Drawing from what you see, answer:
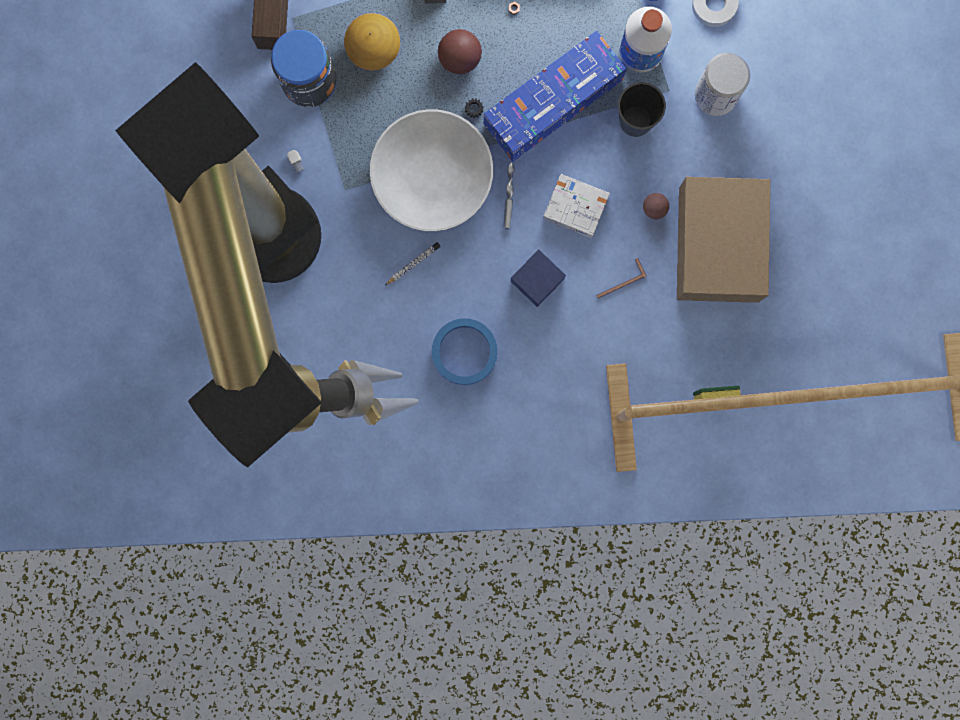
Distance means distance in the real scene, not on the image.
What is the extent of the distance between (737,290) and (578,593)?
109.8 centimetres

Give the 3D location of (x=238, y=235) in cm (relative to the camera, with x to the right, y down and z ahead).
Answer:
(-27.6, -14.2, 182.0)

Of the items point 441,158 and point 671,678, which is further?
point 671,678

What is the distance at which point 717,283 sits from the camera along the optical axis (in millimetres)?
2310

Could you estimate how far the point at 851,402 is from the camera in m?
2.383

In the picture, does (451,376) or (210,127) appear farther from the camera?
(451,376)

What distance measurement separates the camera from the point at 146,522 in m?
2.373

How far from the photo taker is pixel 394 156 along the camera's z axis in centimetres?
240.2

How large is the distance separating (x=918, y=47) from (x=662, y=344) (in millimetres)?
601

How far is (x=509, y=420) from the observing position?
238.3cm

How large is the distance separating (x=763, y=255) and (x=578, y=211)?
282 mm

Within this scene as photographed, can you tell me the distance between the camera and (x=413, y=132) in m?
2.400

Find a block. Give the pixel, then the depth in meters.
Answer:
(537,278), 2.357 meters

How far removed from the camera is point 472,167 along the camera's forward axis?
2401 millimetres

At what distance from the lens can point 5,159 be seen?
7.939ft

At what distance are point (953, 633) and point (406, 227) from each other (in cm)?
153.7

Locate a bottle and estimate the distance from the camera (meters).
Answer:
(645, 39), 2.294 meters

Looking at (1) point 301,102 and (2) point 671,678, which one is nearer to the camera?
(1) point 301,102

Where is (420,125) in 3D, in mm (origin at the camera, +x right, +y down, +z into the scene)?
(-89, -352, 2395)
